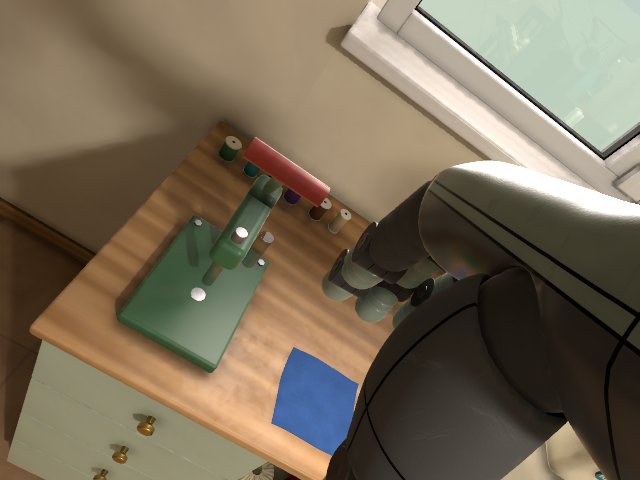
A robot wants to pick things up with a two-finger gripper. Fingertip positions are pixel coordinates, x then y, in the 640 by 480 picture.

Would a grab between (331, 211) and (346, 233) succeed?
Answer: No

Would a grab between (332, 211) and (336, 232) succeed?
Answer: No

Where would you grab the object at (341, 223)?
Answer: [[330, 215], [346, 229]]

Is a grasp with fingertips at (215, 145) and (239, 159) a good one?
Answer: Yes

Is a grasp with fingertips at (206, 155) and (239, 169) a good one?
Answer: No

